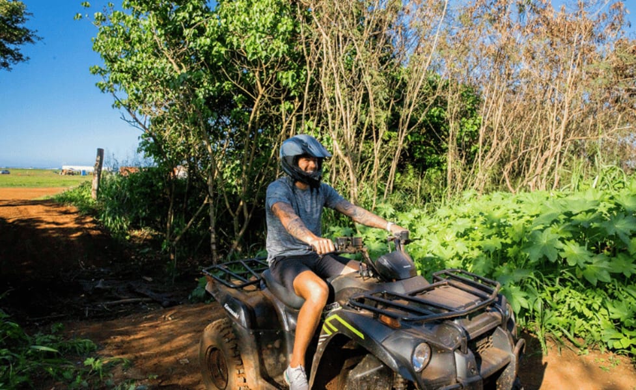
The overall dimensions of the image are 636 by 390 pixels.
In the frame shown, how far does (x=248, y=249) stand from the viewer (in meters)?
7.97

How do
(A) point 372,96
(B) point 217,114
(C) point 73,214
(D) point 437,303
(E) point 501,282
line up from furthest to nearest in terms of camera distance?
(C) point 73,214 → (B) point 217,114 → (A) point 372,96 → (E) point 501,282 → (D) point 437,303

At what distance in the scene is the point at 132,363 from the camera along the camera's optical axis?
422 centimetres

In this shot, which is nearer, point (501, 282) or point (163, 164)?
point (501, 282)

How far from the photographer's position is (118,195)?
471 inches

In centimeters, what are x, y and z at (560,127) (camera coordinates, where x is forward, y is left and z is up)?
(786, -414, 115)

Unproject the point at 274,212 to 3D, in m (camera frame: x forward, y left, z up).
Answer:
(3.03, 0.29, -0.11)

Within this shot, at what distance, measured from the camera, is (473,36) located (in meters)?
7.89

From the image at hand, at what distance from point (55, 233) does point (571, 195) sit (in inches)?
409

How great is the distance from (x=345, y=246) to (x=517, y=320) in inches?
95.2

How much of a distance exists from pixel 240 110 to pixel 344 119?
216 centimetres

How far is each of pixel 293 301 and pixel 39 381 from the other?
2485 millimetres

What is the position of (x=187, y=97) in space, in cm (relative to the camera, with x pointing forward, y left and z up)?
(778, 221, 165)

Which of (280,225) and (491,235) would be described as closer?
(280,225)

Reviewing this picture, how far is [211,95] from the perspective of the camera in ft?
27.8

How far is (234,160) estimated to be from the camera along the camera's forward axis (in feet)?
28.7

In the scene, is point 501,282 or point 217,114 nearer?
point 501,282

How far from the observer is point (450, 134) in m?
8.49

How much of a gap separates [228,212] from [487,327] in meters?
7.79

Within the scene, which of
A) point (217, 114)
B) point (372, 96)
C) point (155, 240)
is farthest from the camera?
point (155, 240)

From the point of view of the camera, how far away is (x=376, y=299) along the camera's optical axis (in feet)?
7.68

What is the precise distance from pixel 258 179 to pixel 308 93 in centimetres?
191

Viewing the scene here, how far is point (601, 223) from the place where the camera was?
3904 mm
